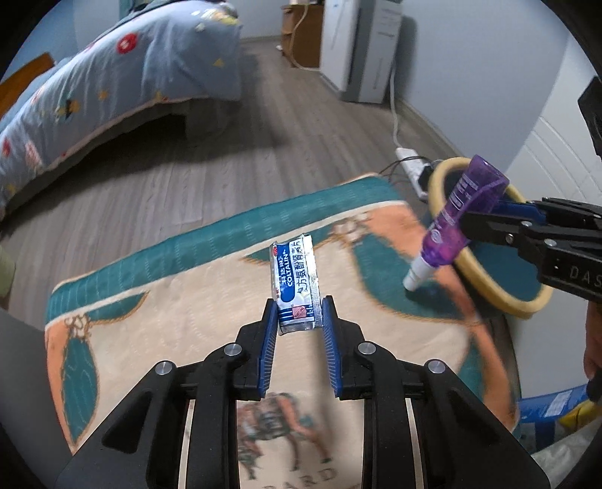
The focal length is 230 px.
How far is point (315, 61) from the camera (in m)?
1.180
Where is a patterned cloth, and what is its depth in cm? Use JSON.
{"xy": [181, 320], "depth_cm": 18.4}
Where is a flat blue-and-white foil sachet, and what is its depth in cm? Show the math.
Location: (295, 286)
Endpoints: (288, 240), (302, 330)
Size in the image = sqrt((302 - 288)^2 + (330 - 240)^2) = 91 px
Physical size ≈ 5.2 cm
Distance = focal length * physical size / size in the image = 230 * 5.2 / 91 = 13.1 cm
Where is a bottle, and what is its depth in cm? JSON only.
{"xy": [453, 222], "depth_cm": 12.8}
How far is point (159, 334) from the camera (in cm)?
17.5
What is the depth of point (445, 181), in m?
0.271
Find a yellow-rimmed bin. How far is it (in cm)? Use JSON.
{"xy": [489, 290], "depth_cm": 17.8}
